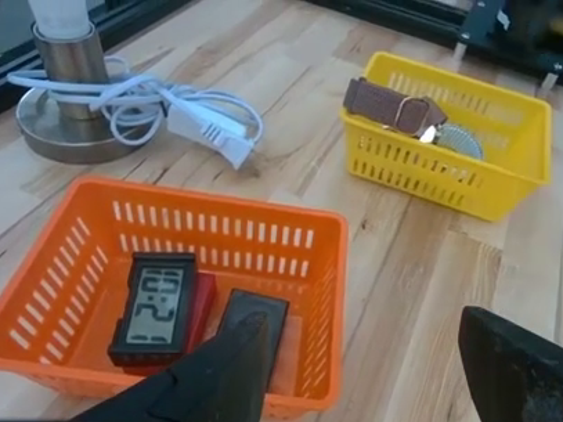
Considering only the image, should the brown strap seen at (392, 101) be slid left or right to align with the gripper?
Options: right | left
left
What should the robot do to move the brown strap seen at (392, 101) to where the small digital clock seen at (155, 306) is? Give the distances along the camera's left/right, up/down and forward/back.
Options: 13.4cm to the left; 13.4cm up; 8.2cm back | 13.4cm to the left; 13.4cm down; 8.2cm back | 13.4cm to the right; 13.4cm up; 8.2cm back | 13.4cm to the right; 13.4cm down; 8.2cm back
13.4cm to the left; 13.4cm down; 8.2cm back
